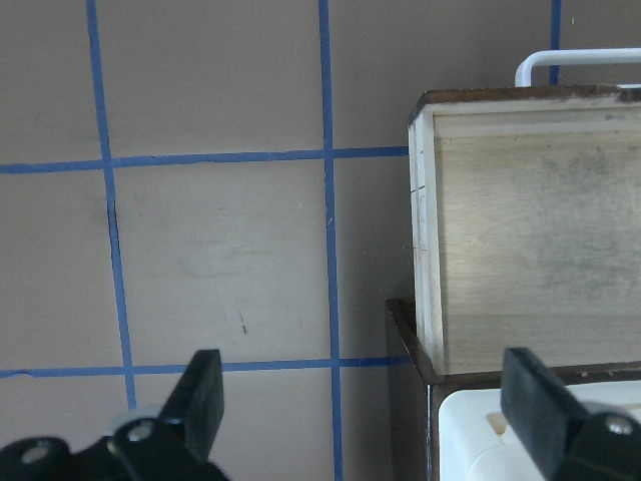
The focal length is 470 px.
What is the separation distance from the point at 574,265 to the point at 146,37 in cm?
46.9

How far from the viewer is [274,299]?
527mm

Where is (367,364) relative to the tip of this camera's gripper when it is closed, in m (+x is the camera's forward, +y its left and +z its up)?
(0.379, -0.033, -0.105)

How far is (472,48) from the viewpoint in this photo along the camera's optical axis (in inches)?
19.22

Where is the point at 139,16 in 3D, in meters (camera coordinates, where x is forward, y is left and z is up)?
(0.483, 0.195, 0.231)

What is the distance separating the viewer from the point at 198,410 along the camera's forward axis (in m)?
0.119

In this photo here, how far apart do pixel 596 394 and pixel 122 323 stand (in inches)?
18.40

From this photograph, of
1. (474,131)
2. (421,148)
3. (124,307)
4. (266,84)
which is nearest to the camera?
(421,148)

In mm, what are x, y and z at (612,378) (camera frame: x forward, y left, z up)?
(313, -191, -93)

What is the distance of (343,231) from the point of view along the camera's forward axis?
516 mm

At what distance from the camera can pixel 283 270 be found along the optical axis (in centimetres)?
52.3

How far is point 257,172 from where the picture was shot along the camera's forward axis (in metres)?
0.507

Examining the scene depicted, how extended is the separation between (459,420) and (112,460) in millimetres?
242

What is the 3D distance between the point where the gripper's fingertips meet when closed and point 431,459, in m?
0.211

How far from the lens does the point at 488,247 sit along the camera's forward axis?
0.398m

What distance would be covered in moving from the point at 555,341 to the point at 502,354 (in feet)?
0.152

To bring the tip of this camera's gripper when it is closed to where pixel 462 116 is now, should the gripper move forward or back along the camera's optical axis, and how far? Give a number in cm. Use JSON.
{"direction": "forward", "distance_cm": 19.8}

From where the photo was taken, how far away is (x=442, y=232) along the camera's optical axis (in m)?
0.397

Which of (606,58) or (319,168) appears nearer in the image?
(606,58)

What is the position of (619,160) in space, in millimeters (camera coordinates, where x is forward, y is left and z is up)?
(398, -248, 67)

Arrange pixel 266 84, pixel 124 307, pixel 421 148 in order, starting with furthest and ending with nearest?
pixel 124 307 → pixel 266 84 → pixel 421 148

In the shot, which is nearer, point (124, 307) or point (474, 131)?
point (474, 131)

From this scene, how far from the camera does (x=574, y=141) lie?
1.306 ft

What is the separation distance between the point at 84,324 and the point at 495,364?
440 mm

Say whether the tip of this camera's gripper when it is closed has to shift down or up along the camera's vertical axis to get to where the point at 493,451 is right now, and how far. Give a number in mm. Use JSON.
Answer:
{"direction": "down", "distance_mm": 75}

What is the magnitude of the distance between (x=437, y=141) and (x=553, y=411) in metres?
0.318
